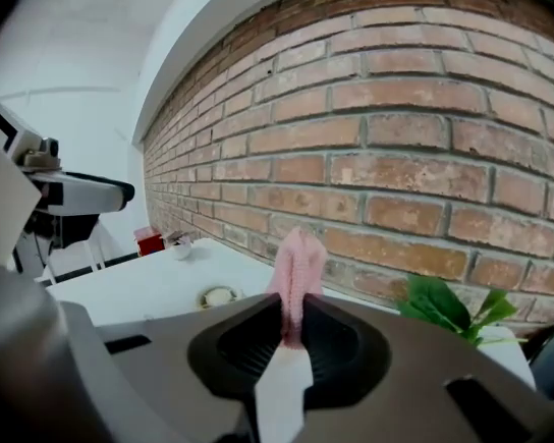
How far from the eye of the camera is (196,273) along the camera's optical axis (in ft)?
1.033

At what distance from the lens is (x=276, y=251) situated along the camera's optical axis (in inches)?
13.02

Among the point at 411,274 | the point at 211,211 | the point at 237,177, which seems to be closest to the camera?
the point at 411,274

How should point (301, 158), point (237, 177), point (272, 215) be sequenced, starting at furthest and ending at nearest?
point (237, 177)
point (272, 215)
point (301, 158)

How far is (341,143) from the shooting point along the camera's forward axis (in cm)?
20.3

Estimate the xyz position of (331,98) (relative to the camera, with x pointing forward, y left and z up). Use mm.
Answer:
(195, -83, 198)

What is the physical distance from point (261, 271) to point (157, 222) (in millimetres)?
1326

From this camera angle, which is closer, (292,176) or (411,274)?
(411,274)

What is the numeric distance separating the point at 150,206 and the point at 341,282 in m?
1.818

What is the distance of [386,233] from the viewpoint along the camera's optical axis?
0.616 feet

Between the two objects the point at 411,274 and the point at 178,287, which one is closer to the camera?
the point at 411,274

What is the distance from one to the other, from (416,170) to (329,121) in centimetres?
14.8

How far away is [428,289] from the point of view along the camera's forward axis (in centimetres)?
13.1

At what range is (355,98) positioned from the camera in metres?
0.172

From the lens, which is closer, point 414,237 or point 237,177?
point 414,237

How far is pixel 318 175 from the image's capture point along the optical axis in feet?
0.784

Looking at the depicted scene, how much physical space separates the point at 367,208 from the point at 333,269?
0.397ft

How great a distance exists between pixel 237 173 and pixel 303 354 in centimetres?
37.1

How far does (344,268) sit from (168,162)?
947mm

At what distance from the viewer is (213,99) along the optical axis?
38.9 centimetres

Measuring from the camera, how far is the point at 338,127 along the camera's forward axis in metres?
0.201

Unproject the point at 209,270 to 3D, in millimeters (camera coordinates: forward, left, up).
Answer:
(329, 153, -110)

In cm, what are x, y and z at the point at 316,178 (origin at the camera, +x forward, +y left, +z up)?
(24.2, -6.4, 7.1)
